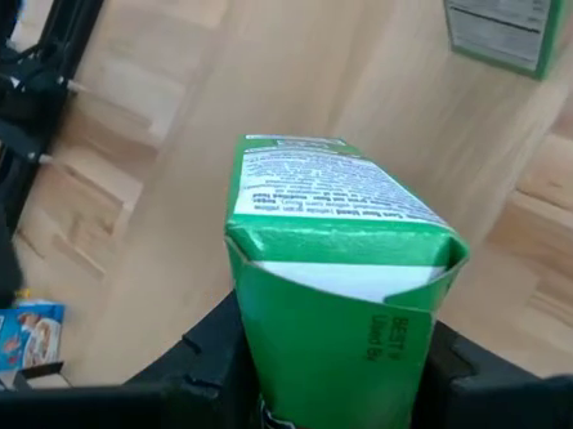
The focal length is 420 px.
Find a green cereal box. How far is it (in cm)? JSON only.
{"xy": [348, 257], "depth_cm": 5.9}
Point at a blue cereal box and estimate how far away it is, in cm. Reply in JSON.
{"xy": [4, 340], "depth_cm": 46.9}
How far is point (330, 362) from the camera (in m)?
0.060
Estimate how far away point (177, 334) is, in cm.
25.7
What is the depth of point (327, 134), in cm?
22.3
